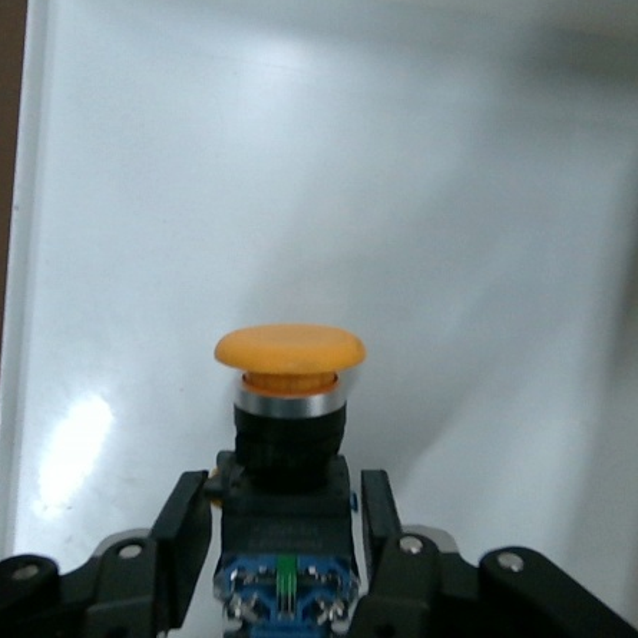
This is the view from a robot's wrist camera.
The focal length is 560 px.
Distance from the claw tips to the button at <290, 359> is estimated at 5 cm.
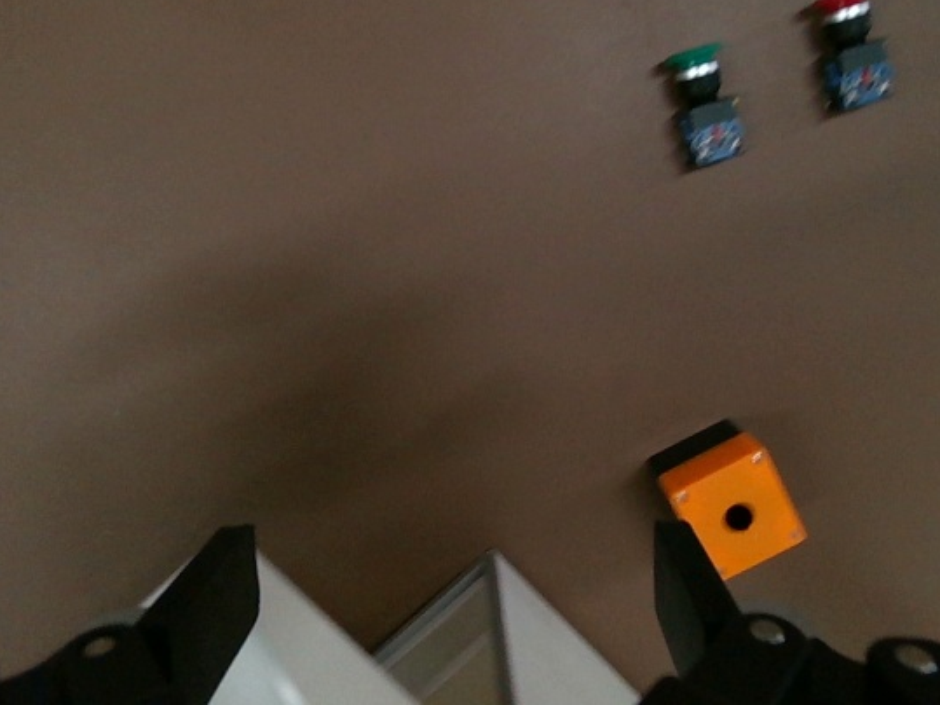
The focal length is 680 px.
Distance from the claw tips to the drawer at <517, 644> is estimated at 31 cm.
